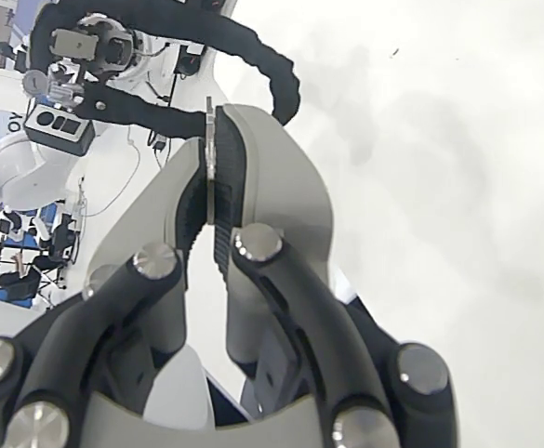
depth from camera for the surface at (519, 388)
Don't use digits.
thirty-two centimetres
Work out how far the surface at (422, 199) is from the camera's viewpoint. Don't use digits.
forty centimetres
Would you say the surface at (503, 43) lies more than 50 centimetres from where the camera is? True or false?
false
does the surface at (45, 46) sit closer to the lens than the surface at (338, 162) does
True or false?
true
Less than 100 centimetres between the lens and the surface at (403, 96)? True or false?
true
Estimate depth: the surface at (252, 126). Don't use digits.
eleven centimetres
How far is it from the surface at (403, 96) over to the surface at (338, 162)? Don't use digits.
ten centimetres
